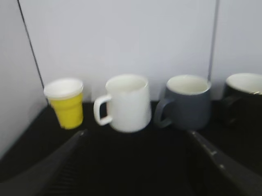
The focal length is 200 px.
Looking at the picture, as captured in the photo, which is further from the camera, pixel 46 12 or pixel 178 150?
pixel 46 12

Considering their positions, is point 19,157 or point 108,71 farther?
point 108,71

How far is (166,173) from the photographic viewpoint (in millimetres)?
267

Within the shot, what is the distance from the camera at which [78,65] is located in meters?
0.489

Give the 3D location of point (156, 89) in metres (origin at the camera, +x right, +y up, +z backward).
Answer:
(0.060, 0.004, -0.483)

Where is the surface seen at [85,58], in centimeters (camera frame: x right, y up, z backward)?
(-10.8, 7.7, -47.9)

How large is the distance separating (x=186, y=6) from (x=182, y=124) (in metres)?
0.224

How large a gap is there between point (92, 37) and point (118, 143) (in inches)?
9.84

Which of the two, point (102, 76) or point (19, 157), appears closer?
point (19, 157)

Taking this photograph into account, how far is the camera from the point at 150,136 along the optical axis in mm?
335

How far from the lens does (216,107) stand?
0.398 metres

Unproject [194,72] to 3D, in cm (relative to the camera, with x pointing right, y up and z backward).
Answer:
(14.1, 4.2, -44.7)

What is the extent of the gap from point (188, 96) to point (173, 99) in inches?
1.02

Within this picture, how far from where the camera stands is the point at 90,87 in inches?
20.01

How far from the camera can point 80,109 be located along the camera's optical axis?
38.2cm

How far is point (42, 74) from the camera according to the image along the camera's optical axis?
508 millimetres

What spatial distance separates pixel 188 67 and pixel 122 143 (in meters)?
0.228

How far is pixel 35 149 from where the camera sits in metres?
0.328

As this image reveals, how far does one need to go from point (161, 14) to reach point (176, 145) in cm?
25.3

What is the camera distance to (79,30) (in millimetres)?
450

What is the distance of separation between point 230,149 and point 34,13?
1.513 ft
